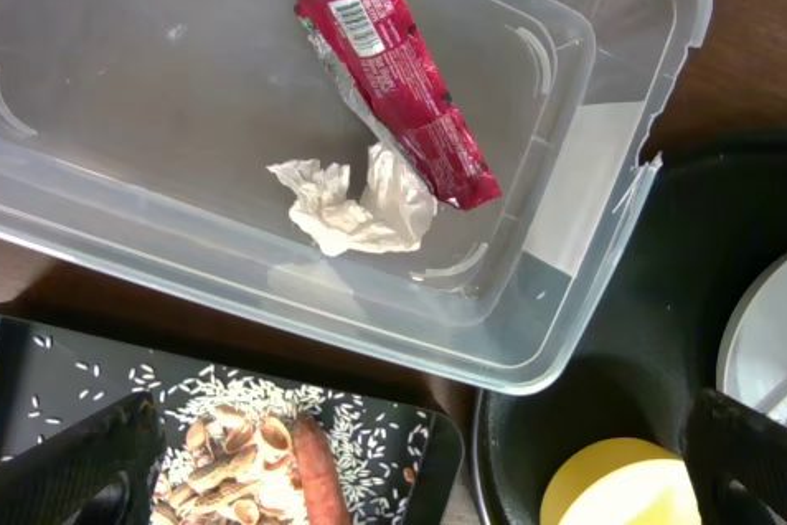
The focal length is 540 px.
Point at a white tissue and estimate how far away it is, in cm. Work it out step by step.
Location: (380, 225)
Endpoints: (291, 217), (428, 190)
Apparent size = √((428 - 291)² + (217 - 190)²) = 140 px
Actual size ≈ 7.4 cm
Distance = focal length · actual size / apparent size = 540 · 7.4 / 140 = 28.5 cm
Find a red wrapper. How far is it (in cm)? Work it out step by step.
Location: (353, 12)
Endpoints: (361, 116), (439, 76)
Apparent size = √((439 - 361)² + (116 - 76)²) = 88 px
Actual size ≈ 4.4 cm
Distance = focal length · actual size / apparent size = 540 · 4.4 / 88 = 27.0 cm
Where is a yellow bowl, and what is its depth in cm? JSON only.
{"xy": [621, 482], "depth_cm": 30.2}
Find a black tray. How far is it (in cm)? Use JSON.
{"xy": [749, 197], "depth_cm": 33.4}
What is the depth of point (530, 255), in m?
0.281
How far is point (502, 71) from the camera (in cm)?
30.2
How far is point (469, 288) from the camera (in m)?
0.317
